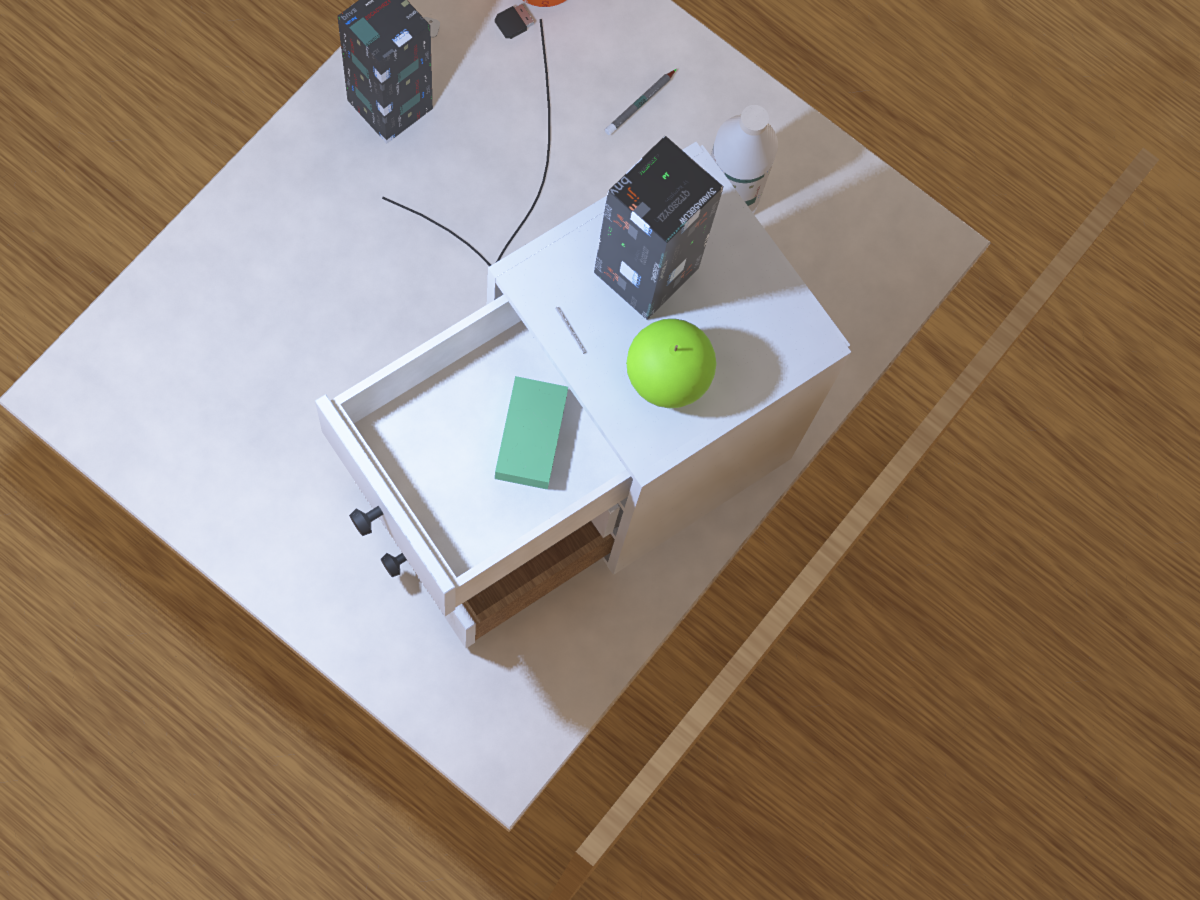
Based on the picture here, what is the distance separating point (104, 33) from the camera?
3.129m

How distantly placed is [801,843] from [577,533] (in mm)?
815

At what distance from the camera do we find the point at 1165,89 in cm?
322.1

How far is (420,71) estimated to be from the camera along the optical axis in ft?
7.491

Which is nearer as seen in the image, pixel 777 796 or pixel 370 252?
pixel 370 252

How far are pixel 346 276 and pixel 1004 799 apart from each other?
4.051 feet

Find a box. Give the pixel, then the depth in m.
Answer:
[387, 64], 2.203 m

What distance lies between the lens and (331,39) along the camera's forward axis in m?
3.151

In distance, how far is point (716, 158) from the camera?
2261 mm

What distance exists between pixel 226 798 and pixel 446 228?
0.932m

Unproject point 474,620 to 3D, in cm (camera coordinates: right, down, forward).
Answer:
(-13.1, 17.8, 213.4)

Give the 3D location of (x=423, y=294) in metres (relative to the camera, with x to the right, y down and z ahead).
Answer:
(-0.201, -0.177, 2.334)

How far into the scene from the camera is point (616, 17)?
244.8 centimetres

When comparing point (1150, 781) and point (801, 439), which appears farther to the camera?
point (1150, 781)

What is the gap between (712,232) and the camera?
198.0 cm

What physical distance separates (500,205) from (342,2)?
94.1cm

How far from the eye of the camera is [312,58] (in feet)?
10.301
